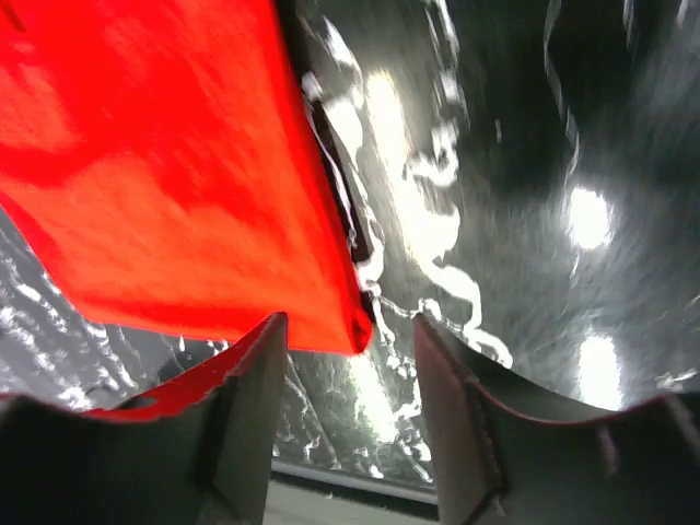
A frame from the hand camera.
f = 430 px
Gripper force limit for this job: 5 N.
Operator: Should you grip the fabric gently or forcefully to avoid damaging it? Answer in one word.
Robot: Gently
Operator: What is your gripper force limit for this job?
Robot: 5 N
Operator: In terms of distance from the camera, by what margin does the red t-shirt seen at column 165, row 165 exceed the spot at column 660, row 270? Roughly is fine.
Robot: Looks like 42 mm.
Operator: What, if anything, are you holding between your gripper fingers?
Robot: Nothing is clearly held, as the fingers are open near the corner of the fabric.
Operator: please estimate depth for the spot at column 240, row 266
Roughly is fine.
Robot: 224 mm.
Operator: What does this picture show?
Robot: A bright red piece of fabric lies on a glossy black surface with white marble-like veins, with two dark gripper fingers at the bottom of the view.
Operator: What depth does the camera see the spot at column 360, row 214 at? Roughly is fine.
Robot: It's about 200 mm away.
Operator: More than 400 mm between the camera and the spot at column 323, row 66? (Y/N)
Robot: N
